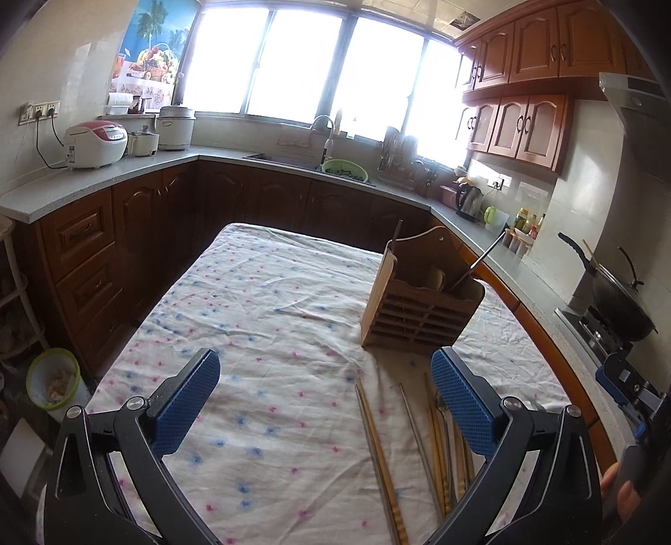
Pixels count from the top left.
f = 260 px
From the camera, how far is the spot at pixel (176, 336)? Looks like 292 mm.
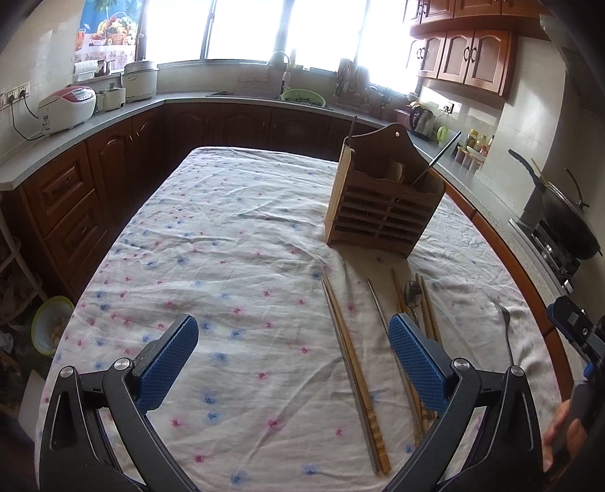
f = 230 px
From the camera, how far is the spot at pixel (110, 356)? Looks like 158 mm.
